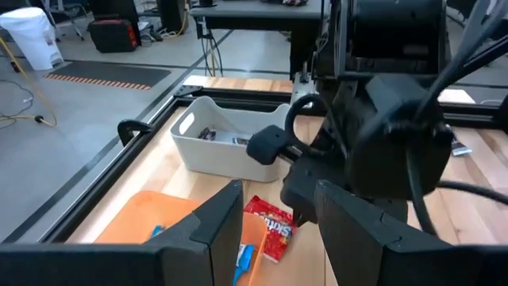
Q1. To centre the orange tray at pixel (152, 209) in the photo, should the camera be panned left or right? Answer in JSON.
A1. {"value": "left"}

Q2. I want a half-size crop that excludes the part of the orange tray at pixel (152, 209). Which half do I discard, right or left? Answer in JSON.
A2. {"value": "left"}

